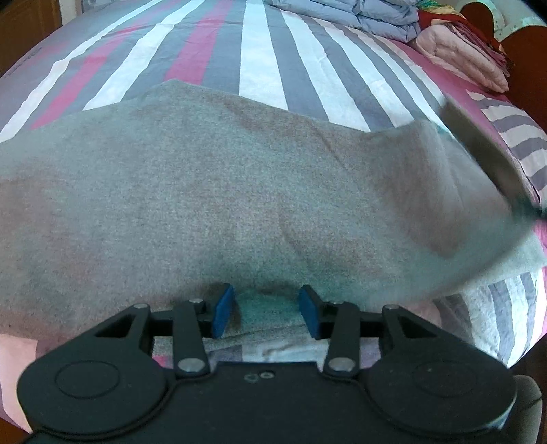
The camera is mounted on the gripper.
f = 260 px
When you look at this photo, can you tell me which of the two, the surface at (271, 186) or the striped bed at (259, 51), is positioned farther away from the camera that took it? the striped bed at (259, 51)
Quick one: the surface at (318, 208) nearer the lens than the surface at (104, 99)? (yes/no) yes
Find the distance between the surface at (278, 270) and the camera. 16.3 centimetres
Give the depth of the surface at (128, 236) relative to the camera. 15.9 centimetres
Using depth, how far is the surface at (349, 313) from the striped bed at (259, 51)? 41.3 centimetres
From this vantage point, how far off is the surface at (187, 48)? 32.7 centimetres
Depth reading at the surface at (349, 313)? 8.9 centimetres
